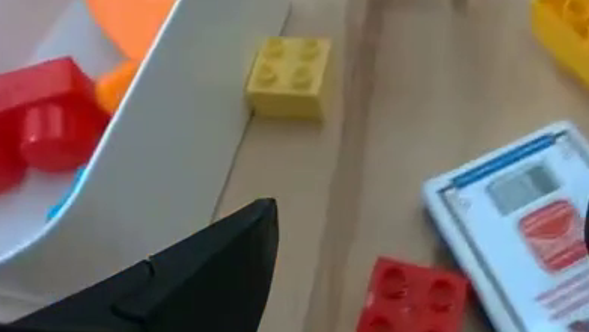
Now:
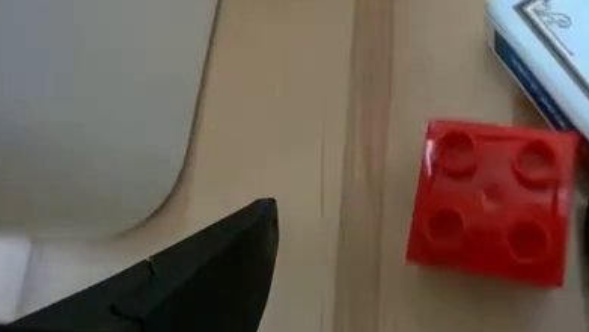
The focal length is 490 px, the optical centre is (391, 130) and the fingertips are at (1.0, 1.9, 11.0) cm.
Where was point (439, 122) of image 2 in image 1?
[383, 259]
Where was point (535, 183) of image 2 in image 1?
[439, 307]
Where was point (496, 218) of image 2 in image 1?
[413, 327]
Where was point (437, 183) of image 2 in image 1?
[377, 300]
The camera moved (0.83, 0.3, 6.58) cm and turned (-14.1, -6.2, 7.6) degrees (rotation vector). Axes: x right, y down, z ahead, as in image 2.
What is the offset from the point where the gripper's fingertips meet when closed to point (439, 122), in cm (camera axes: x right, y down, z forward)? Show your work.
In image 1: (383, 259)
Lens distortion: small
Without the rotation = (383, 259) rotated by (14.1, 6.2, -7.6) degrees = (444, 133)
Parallax in y = 133 - 122 = 11 px
Pixels from centre = 133 - 130 = 3 px
Depth = (focal length * move down - pixels from centre * move ahead) / parallax = (490 * 0.3 - 3 * 6.58) / 11 = (147 - 19.74) / 11 = 127.26 / 11 = 11.6 cm
Right of the camera = (x - centre x) * depth / focal length = (439 - 391) * 11.6 / 490 = 1.1 cm
Down from the camera = (y - centre y) * depth / focal length = (122 - 130) * 11.6 / 490 = -0.2 cm
Offset = (right, down, depth) - fingertips = (1.1, -0.2, 11.6) - (1.0, 1.9, 11.0) = (0.1, -2.1, 0.6) cm
If I closed now, would that point be between the fingertips? maybe
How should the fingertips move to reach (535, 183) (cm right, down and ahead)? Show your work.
In image 1: (439, 307)
Lens distortion: small
Without the rotation = (439, 307) rotated by (14.1, 6.2, -7.6) degrees = (504, 171)
Parallax in x = 504 - 535 = -31 px
Pixels from centre = 504 - 391 = 113 px
Depth = (focal length * move right - pixels from centre * move ahead) / parallax = (490 * 0.83 - 113 * 6.58) / (-31) = (406.7 - 743.54) / (-31) = -336.84 / (-31) = 10.9 cm
Right of the camera = (x - centre x) * depth / focal length = (535 - 391) * 10.9 / 490 = 3.2 cm
Down from the camera = (y - centre y) * depth / focal length = (183 - 130) * 10.9 / 490 = 1.2 cm
Offset = (right, down, depth) - fingertips = (3.2, 1.2, 10.9) - (1.0, 1.9, 11.0) = (2.2, -0.7, -0.1) cm
If I closed now, would that point be between the fingertips? maybe
